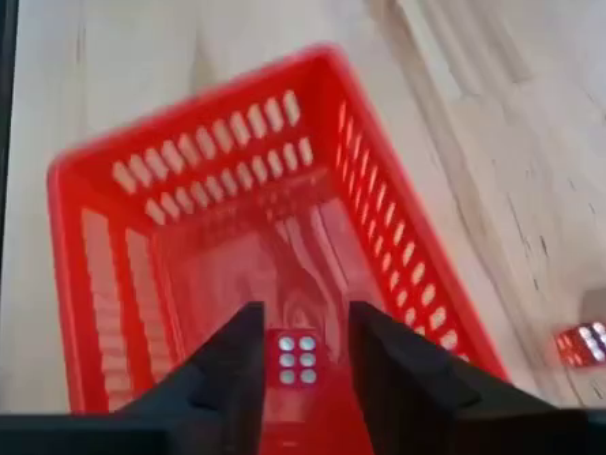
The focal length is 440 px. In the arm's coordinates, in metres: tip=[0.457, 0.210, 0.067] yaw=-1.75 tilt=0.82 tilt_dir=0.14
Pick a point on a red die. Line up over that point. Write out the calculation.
Red die: pixel (590, 342)
Spot straight below the gripper: (355, 356)
Error right in the image ≈ 0.076 m
Error up in the image ≈ 0.001 m
Image right, in the arm's axes = (cos(yaw), sin(yaw)) = (cos(-1.75), sin(-1.75)) = (-0.178, -0.984)
Image up, in the arm's axes = (-sin(yaw), cos(yaw)) = (0.984, -0.178)
Move = error right × image right + error up × image up = 0.076 × (-0.178, -0.984) + 0.001 × (0.984, -0.178) = (-0.013, -0.075) m
New position = tip + move = (0.457, 0.210) + (-0.013, -0.075) = (0.444, 0.135) m
Length of the move = √((-0.013)² + (-0.075)²) = 0.076 m
Lined up before the move (within 0.02 m)? 0.076 ≥ 0.02, so no
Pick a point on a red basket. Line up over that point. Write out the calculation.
Red basket: pixel (241, 202)
Spot straight below the gripper: (355, 356)
Error right in the image ≈ -0.045 m
Error up in the image ≈ 0.068 m
Image right, in the arm's axes = (cos(yaw), sin(yaw)) = (cos(-1.75), sin(-1.75)) = (-0.178, -0.984)
Image up, in the arm's axes = (-sin(yaw), cos(yaw)) = (0.984, -0.178)
Move = error right × image right + error up × image up = -0.045 × (-0.178, -0.984) + 0.068 × (0.984, -0.178) = (0.075, 0.032) m
New position = tip + move = (0.457, 0.210) + (0.075, 0.032) = (0.532, 0.242) m
Length of the move = √(0.075² + 0.032²) = 0.082 m
Lined up before the move (within 0.02 m)? 0.082 ≥ 0.02, so no
